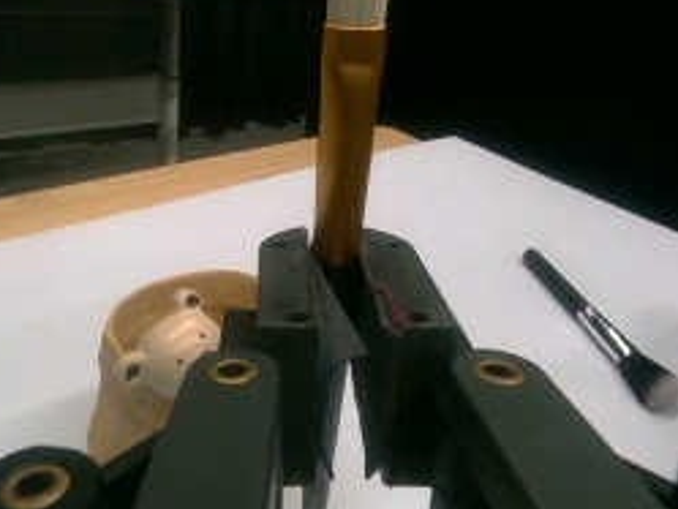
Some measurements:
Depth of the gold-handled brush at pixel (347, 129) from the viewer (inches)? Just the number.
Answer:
3.6
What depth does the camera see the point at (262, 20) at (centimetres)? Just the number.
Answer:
226.9
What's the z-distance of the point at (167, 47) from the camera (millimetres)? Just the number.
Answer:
1629
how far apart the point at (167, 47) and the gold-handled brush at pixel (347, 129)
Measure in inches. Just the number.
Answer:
67.4
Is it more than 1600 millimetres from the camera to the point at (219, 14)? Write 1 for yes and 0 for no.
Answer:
1
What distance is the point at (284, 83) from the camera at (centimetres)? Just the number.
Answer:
246.7
